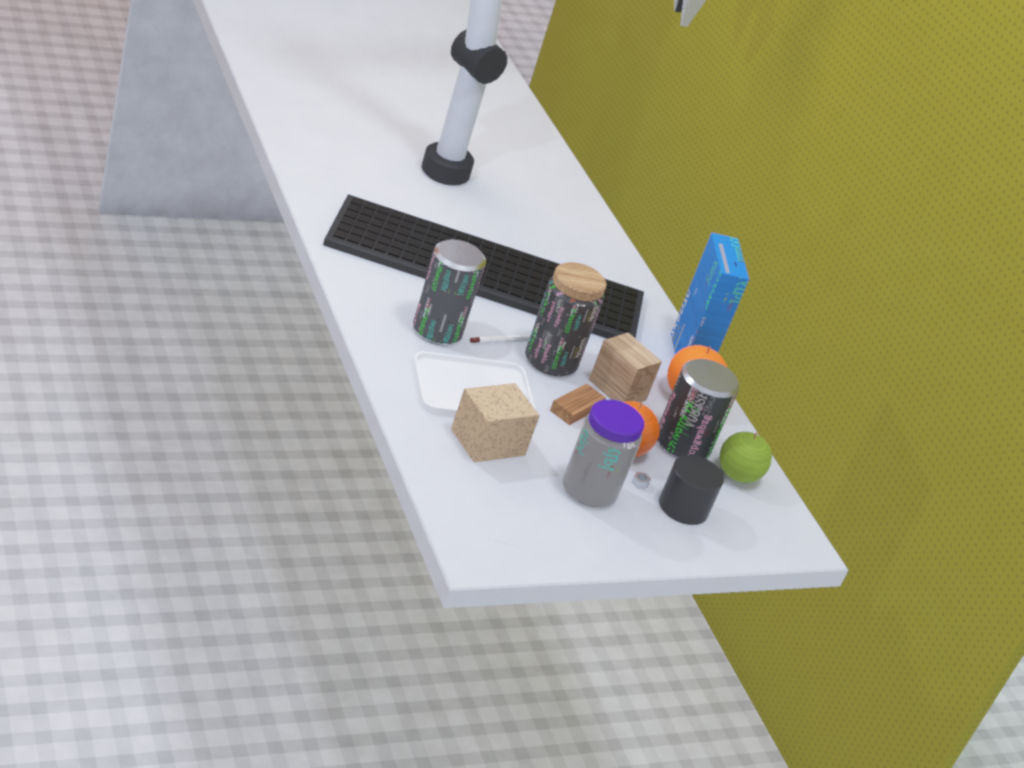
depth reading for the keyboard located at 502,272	2.29 metres.
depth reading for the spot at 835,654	2.59 metres.
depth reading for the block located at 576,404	2.09 metres.
